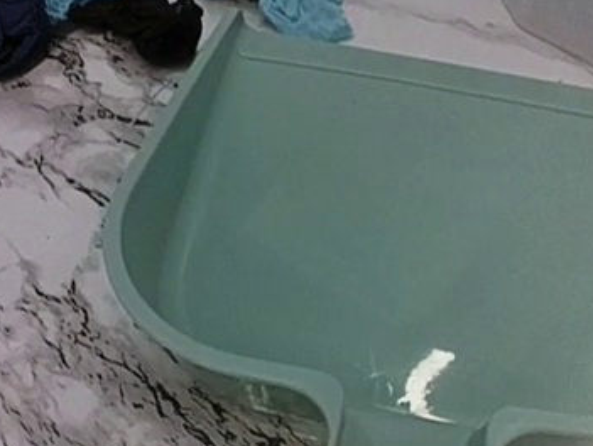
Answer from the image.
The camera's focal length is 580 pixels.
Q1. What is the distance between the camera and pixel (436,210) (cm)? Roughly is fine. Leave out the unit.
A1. 15

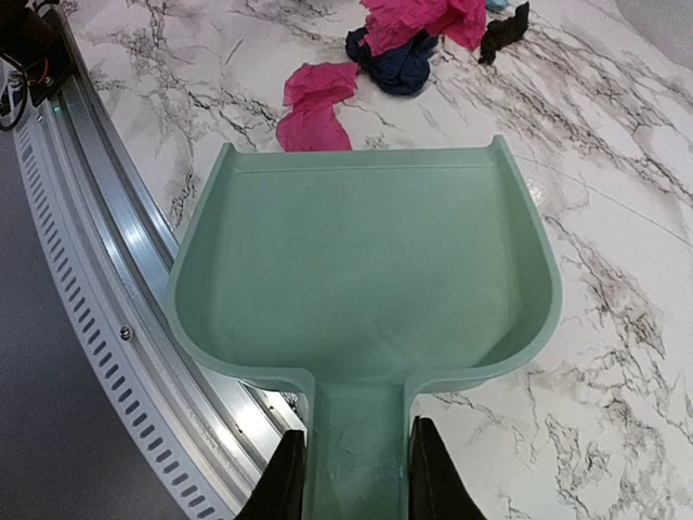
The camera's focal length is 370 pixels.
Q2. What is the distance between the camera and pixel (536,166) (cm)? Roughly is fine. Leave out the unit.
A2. 22

